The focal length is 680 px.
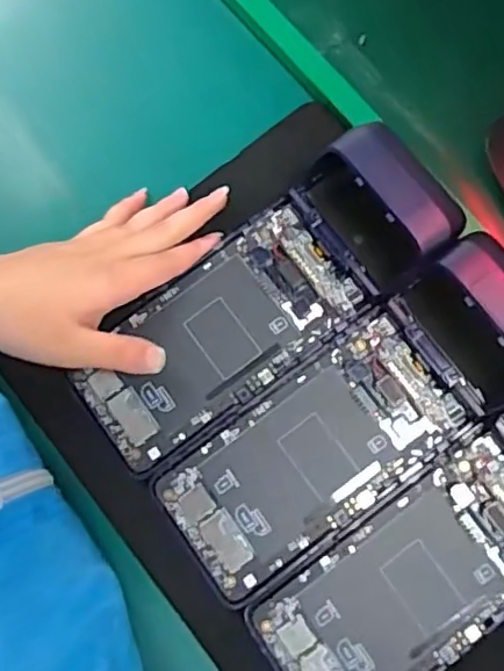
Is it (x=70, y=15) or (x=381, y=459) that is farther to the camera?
(x=70, y=15)

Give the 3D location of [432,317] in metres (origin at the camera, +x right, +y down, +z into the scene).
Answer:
(0.103, -0.011, 0.387)

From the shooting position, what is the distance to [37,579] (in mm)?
278

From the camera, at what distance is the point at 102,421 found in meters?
0.366

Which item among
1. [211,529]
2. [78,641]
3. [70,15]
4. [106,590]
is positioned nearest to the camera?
[78,641]

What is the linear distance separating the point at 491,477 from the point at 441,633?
0.263 feet

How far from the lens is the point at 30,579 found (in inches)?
10.81

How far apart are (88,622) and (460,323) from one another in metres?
0.243

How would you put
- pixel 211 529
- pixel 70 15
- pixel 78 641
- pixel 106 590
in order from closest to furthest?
pixel 78 641 → pixel 106 590 → pixel 211 529 → pixel 70 15

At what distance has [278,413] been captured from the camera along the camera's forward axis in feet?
1.197

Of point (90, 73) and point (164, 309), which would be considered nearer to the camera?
point (164, 309)

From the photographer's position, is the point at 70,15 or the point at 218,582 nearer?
the point at 218,582

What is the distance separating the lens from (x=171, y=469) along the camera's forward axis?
1.187 ft

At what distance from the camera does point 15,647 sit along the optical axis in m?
0.257

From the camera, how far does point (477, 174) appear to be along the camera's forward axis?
39.1 centimetres

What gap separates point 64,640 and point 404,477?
180 mm

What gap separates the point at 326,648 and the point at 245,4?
0.373 m

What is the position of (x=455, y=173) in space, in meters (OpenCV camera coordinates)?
(0.121, -0.096, 0.392)

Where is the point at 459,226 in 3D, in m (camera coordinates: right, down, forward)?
(0.111, -0.058, 0.357)

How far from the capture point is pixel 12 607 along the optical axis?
0.262 m

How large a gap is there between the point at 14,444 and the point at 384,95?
0.286 meters

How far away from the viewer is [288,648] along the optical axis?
0.347 metres

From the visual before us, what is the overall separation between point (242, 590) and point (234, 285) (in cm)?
15.8
